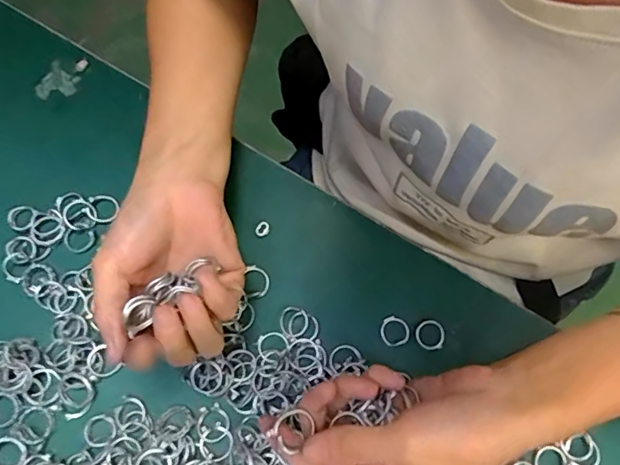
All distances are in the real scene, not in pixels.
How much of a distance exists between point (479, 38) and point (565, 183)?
0.076 meters

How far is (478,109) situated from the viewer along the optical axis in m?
0.235

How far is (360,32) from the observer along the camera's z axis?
25.2 centimetres

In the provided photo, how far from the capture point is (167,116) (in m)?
0.322

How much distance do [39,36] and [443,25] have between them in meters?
0.359

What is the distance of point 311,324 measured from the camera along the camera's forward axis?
35.2cm

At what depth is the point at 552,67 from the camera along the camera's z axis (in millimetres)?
209

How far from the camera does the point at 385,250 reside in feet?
1.201

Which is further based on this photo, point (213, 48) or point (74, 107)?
point (74, 107)

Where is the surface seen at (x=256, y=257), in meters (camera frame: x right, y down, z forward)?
(-0.039, 0.018, 0.367)

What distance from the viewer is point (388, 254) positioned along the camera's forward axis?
0.365 m

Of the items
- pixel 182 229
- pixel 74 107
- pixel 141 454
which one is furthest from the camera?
pixel 74 107

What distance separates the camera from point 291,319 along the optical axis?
1.160 ft

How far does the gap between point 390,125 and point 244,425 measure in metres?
0.214

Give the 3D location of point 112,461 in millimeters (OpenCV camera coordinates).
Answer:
(-127, 147, 331)

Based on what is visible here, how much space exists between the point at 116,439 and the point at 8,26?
347 mm

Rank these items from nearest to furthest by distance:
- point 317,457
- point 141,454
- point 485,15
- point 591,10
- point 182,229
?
point 591,10
point 485,15
point 317,457
point 182,229
point 141,454

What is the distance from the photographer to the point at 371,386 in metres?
0.269

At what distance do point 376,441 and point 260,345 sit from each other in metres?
0.130

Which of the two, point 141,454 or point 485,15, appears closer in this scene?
point 485,15

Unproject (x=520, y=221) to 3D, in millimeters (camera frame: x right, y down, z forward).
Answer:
(109, -6, 255)

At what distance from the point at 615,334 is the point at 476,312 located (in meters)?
0.090
